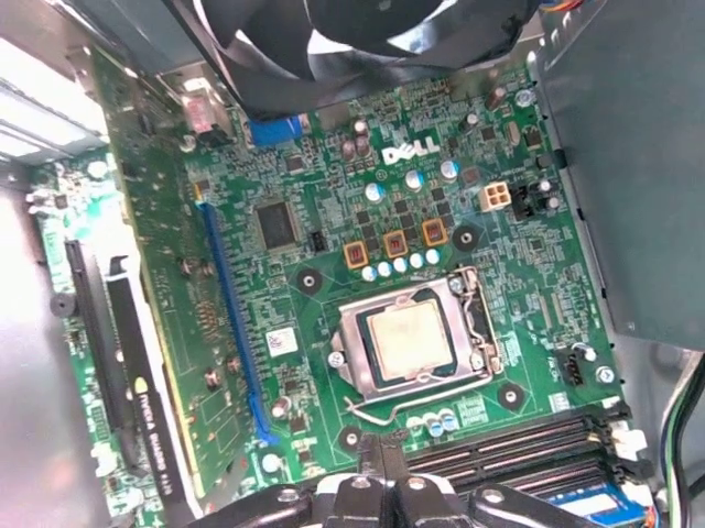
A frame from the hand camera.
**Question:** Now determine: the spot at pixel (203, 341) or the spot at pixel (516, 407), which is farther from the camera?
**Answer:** The spot at pixel (516, 407).

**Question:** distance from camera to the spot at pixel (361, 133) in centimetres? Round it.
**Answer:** 19 centimetres.

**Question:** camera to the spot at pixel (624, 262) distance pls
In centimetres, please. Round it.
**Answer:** 19 centimetres.

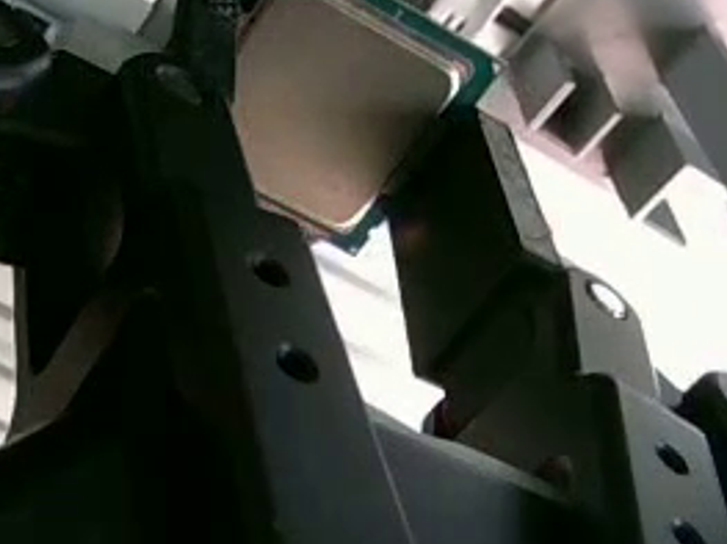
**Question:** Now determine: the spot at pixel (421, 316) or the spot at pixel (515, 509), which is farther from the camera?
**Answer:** The spot at pixel (421, 316).

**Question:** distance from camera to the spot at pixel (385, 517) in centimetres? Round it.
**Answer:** 8 centimetres.

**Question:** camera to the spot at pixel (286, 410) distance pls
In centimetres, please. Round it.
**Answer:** 8 centimetres.

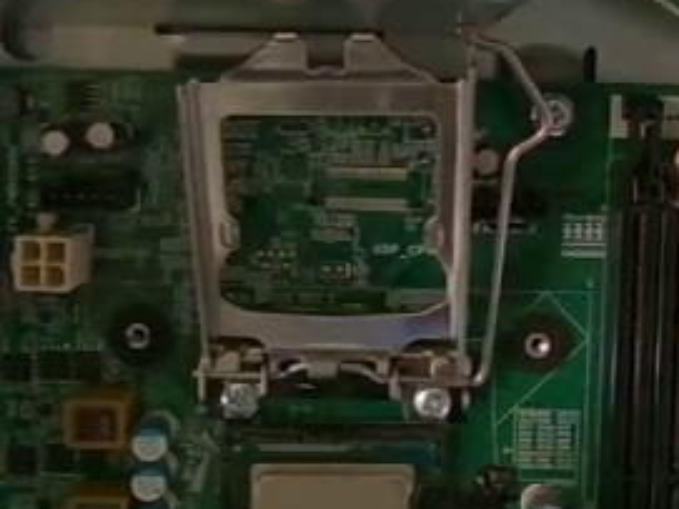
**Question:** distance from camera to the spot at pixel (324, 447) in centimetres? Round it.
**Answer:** 19 centimetres.

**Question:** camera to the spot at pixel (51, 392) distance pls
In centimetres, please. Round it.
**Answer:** 20 centimetres.

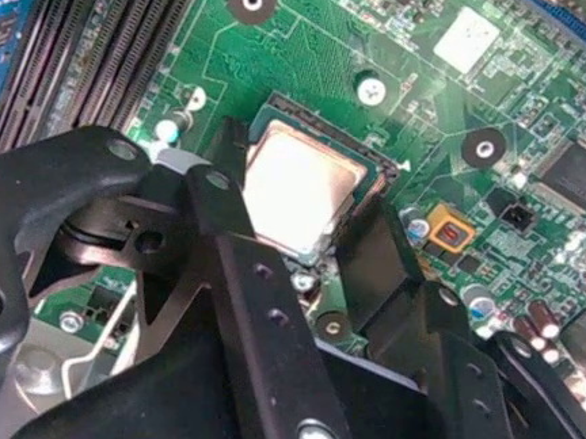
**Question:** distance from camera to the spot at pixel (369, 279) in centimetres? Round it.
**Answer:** 14 centimetres.

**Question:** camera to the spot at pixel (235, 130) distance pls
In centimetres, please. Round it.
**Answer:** 14 centimetres.

